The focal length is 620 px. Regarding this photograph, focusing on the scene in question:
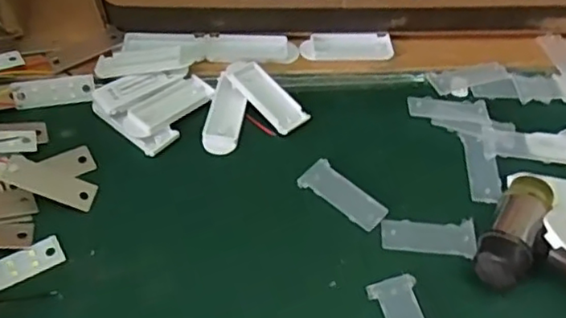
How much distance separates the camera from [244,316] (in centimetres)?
28.7

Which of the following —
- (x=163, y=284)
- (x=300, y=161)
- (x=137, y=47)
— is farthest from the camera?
(x=137, y=47)

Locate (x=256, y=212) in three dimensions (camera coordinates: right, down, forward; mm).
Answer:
(-14, 28, 323)

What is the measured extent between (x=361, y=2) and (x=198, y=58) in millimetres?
105

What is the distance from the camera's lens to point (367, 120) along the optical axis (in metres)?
0.36

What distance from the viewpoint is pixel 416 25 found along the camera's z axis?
0.39m

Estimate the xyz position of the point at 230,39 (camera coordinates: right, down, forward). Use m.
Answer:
(-0.033, -0.076, 0.389)

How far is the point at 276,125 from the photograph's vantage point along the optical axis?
1.154 feet

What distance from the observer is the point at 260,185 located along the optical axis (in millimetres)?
333

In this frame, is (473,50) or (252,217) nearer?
(252,217)

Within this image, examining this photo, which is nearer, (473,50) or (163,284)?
(163,284)

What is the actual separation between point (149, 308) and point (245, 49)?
0.573 ft

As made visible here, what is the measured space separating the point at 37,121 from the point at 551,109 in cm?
30.3

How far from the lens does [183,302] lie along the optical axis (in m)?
0.29

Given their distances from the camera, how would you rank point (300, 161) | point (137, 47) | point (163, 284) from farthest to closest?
point (137, 47) → point (300, 161) → point (163, 284)

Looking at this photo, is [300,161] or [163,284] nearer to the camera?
[163,284]

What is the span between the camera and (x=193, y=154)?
341mm

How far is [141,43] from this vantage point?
0.38 meters

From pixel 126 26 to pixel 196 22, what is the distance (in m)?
0.04

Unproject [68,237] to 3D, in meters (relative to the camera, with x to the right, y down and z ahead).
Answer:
(-0.106, 0.039, 0.305)

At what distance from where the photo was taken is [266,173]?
33.7 centimetres

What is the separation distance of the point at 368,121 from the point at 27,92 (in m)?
0.20
